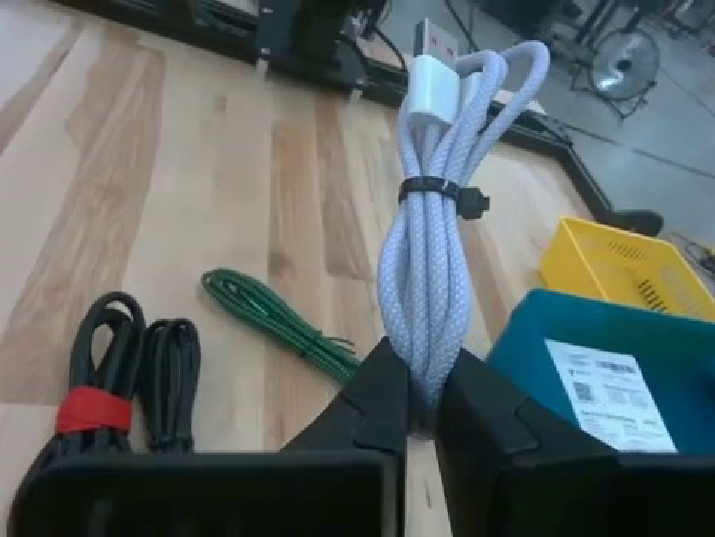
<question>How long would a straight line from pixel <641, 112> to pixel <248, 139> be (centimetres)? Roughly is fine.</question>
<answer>443 centimetres</answer>
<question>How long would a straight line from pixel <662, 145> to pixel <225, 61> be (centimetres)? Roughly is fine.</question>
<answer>405 centimetres</answer>
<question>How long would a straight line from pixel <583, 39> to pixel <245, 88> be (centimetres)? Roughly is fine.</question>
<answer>486 centimetres</answer>
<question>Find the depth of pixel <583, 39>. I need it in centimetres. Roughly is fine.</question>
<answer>438 centimetres</answer>
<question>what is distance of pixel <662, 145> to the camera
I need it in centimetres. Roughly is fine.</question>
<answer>363 centimetres</answer>
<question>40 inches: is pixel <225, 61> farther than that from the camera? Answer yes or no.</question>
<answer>no</answer>
